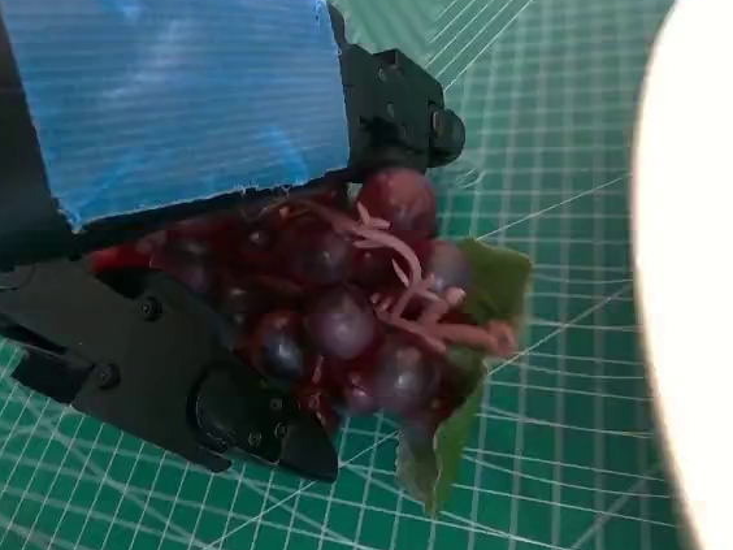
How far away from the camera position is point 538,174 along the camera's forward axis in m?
0.18

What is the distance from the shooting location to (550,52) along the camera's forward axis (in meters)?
0.21

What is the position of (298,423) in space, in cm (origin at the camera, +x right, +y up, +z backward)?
(-1.4, -3.1, -10.4)

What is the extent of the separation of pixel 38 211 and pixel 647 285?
0.09 m

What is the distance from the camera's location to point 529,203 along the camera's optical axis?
0.564 feet

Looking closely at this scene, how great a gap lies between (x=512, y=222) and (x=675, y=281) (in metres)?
0.08

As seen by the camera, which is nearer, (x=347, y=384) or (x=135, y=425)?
(x=135, y=425)

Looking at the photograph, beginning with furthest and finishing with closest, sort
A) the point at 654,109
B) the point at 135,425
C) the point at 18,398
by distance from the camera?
the point at 18,398
the point at 654,109
the point at 135,425

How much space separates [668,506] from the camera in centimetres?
11.7

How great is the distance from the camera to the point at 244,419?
9.5 cm

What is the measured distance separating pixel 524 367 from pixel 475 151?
0.286 feet

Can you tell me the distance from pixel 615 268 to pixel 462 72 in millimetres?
113

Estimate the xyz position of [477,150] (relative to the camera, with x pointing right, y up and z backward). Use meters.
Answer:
(0.041, 0.047, -0.192)

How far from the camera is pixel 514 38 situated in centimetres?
22.2

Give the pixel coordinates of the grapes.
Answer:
(354,304)

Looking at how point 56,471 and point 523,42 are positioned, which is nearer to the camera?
point 56,471

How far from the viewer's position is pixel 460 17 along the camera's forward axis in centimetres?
24.1

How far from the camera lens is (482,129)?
7.73 inches
